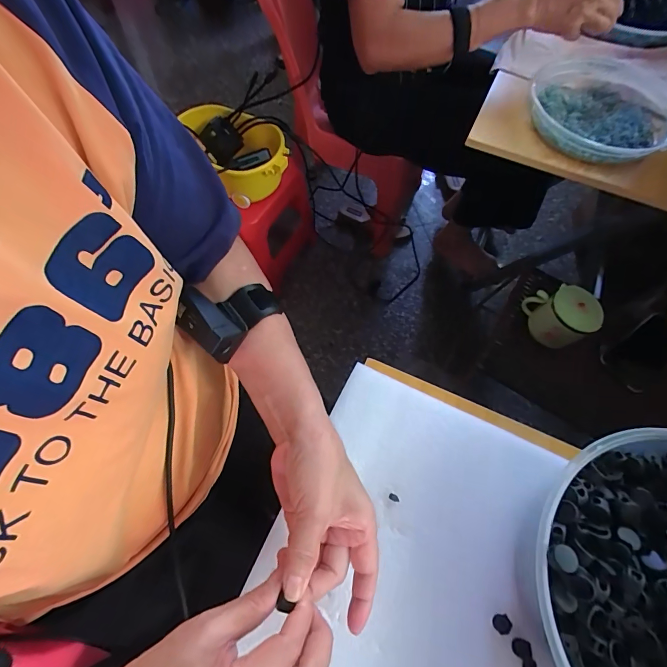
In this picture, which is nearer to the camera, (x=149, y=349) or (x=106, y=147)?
(x=106, y=147)

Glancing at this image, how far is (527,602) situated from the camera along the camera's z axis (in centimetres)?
33.0

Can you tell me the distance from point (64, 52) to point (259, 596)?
1.121 ft

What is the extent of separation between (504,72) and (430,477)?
0.87 m

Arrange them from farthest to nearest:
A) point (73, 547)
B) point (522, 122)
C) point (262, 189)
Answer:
point (262, 189)
point (522, 122)
point (73, 547)

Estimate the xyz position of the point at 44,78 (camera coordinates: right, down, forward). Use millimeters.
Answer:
(-143, -126, 184)

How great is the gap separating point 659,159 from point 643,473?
19.50 inches

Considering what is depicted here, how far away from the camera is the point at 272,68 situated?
1778mm

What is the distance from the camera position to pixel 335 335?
1105 mm

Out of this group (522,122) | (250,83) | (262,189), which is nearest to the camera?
(522,122)

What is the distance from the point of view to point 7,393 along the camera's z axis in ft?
0.63

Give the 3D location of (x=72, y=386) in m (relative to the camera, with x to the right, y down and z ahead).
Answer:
(-0.155, 0.031, 0.220)

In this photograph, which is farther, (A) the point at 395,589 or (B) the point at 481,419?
(B) the point at 481,419

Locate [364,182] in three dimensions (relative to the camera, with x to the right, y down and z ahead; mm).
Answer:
(97, -469, 1160)

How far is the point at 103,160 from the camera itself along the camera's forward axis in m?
0.21

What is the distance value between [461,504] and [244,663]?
9.11 inches

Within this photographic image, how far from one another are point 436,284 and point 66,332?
119.1 cm

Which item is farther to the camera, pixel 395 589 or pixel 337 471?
pixel 395 589

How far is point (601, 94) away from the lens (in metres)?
0.67

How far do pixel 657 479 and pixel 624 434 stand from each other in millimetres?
48

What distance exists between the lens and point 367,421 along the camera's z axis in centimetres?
40.2

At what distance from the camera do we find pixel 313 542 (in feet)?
0.88

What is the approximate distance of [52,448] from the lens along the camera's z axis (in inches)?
8.86
